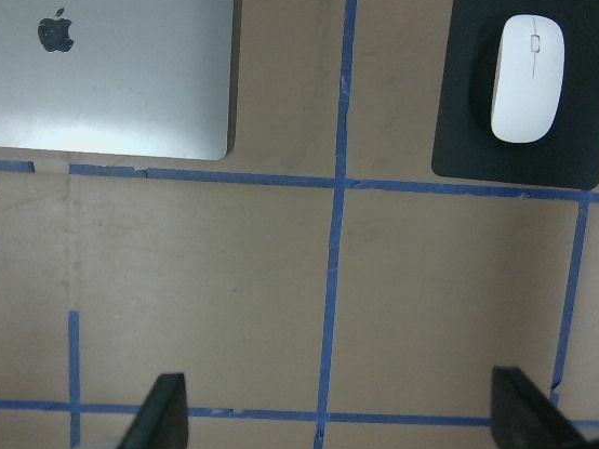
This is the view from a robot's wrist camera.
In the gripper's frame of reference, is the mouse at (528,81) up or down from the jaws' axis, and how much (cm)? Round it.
13 cm up.
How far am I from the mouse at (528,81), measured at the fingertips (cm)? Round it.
37 cm.
